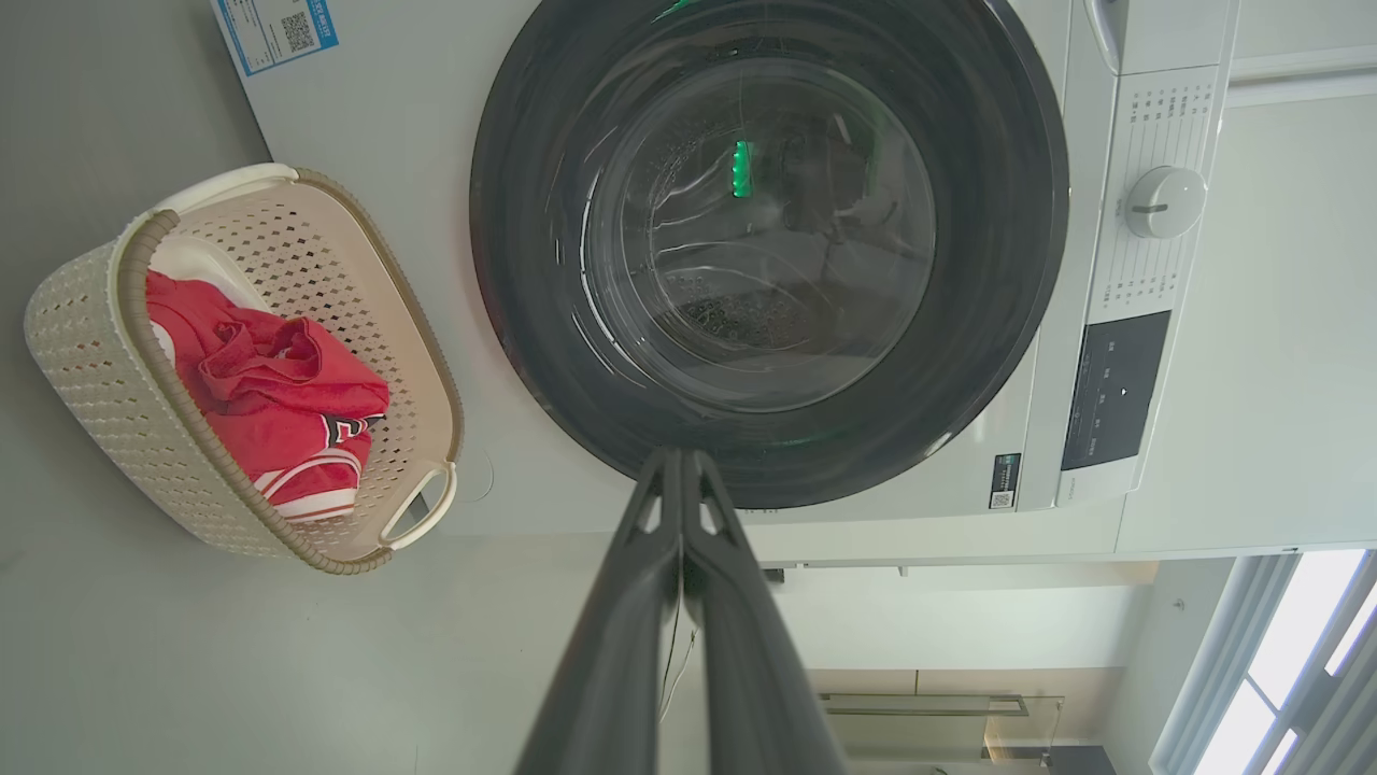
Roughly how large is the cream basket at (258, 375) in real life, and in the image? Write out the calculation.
Real size ≈ 27.0 cm
Opposite edges: (151, 210), (381, 563)
Size in pixels = √((381 - 151)² + (563 - 210)²) = 421 px
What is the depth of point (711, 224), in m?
0.477
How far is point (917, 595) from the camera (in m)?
3.534
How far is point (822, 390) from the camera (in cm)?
50.0
